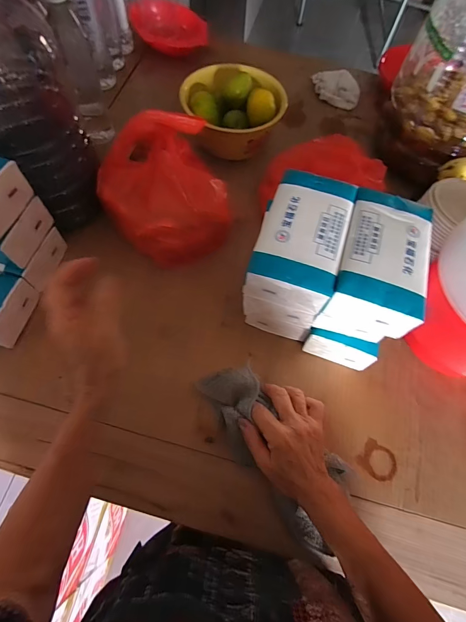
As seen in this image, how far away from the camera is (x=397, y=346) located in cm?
48.6

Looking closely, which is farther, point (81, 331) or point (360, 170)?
point (360, 170)

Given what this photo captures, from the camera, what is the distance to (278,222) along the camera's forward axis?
0.359 metres

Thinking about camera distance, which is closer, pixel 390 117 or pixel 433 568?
pixel 433 568

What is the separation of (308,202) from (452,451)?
1.222 ft

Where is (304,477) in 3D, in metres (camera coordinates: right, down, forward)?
(0.077, 0.178, 0.354)

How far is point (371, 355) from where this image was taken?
0.426 metres

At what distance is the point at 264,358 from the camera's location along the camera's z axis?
476 mm

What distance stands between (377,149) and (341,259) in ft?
1.394

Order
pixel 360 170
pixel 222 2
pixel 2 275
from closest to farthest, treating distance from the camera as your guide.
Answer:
pixel 2 275, pixel 360 170, pixel 222 2

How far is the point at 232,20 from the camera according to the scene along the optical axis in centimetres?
196.5

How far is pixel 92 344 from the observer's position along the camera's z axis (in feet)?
0.987

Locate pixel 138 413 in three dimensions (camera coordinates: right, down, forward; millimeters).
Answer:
(-114, 123, 398)

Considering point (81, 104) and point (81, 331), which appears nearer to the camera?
point (81, 331)

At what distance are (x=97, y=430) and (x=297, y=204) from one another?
0.321 metres

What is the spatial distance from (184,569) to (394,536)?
24.8 centimetres

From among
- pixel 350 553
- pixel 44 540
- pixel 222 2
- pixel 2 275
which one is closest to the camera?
pixel 44 540

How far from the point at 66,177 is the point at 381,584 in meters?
0.620

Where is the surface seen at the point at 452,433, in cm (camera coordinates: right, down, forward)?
(29.4, 16.4, 44.2)

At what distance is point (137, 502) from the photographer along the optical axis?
388 millimetres

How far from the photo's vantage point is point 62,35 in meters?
0.475

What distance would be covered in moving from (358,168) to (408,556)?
0.516 m

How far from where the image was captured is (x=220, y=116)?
604mm
